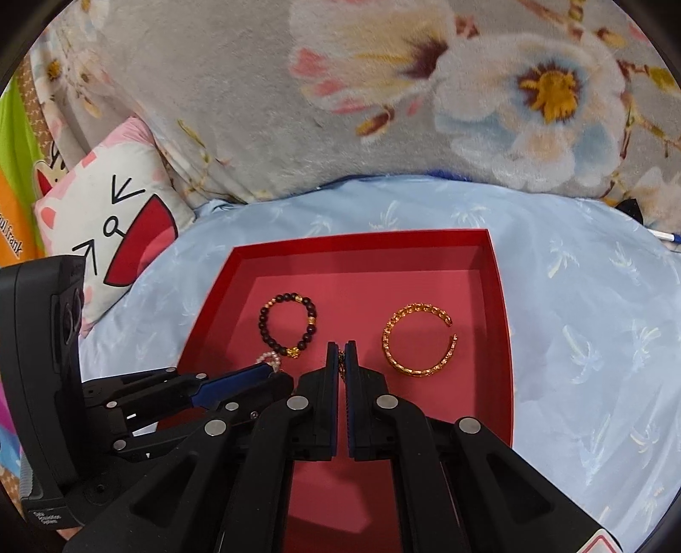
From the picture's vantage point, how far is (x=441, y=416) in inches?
6.12

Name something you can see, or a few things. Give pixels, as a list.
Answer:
- white cartoon pillow (111, 213)
- bangle (419, 345)
- bead bracelet (288, 326)

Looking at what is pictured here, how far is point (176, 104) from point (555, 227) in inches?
20.28

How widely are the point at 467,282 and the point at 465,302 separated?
0.02 m

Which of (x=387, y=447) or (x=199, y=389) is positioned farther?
(x=199, y=389)

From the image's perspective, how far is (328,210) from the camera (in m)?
0.32

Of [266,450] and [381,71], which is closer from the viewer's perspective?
[266,450]

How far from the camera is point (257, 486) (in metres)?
0.04

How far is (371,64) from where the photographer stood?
0.608 feet

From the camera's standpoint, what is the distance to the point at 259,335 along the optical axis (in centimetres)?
23.9

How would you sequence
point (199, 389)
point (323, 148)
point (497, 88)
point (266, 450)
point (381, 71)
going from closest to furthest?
1. point (266, 450)
2. point (199, 389)
3. point (497, 88)
4. point (381, 71)
5. point (323, 148)

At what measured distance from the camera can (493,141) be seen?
0.707 feet

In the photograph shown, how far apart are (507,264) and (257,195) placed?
39.3cm

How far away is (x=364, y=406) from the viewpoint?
0.257 ft

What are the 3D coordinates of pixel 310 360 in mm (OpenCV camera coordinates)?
(-26, 61, 211)

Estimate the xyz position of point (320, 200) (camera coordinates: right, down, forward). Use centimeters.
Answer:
(-2.9, -11.4, 34.0)

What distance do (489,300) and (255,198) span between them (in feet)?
1.32

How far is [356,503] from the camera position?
13.5 cm
